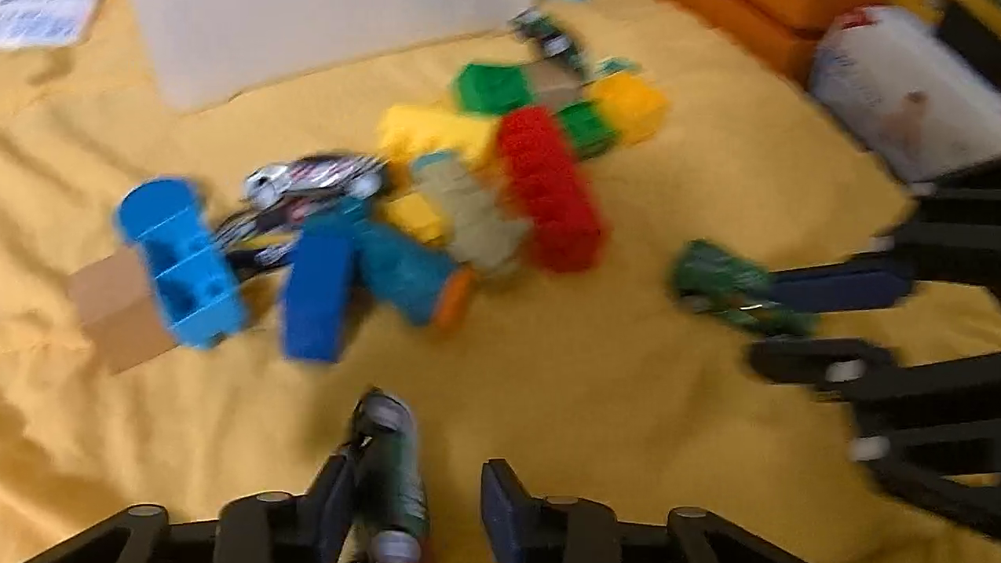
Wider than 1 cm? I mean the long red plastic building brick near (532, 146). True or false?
true
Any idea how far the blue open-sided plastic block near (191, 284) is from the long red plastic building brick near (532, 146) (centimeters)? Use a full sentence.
Measured point to point, the blue open-sided plastic block near (191, 284) and the long red plastic building brick near (532, 146) are 13.9 cm apart.
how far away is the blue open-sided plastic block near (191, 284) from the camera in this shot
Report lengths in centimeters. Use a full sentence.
From where the picture was taken, the blue open-sided plastic block near (191, 284) is about 18.9 cm away.
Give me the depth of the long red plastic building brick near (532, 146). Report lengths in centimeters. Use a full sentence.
The long red plastic building brick near (532, 146) sits 22.0 cm from the camera.
